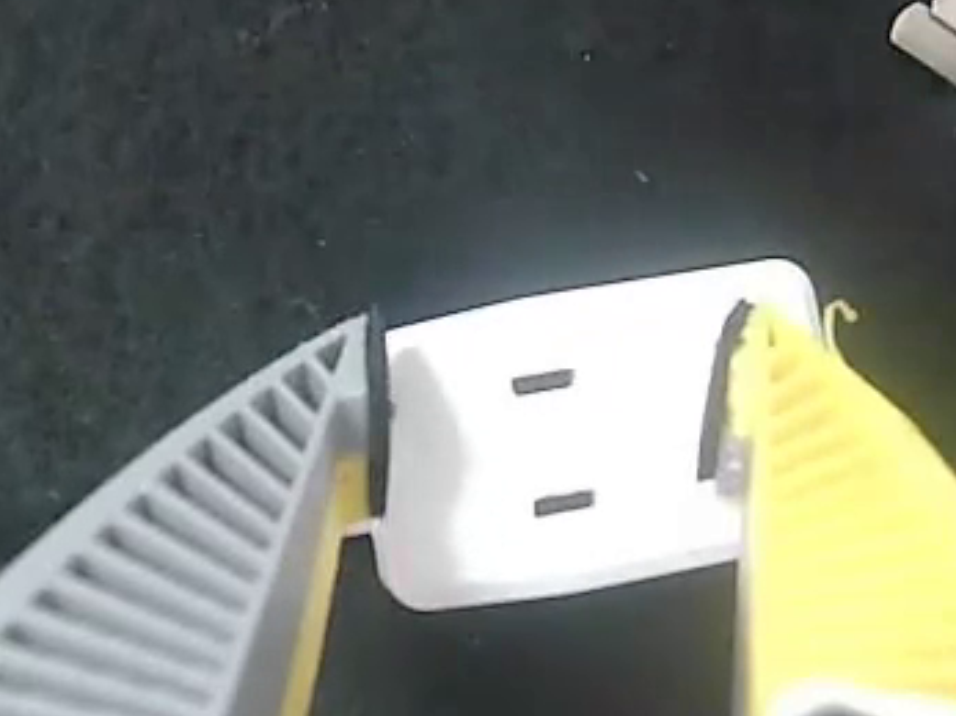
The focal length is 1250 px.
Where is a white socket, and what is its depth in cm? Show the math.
Pixel: (563, 469)
Edges: (574, 287), (622, 586)
Span in pixels = √((622 − 574)² + (586 − 287)²) = 303 px
Actual span ≈ 2.9 cm
Depth = focal length × actual span / span in pixels = 1250 × 2.9 / 303 = 12.0 cm
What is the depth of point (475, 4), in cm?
14.8
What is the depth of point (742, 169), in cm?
14.9
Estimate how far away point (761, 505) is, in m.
0.094
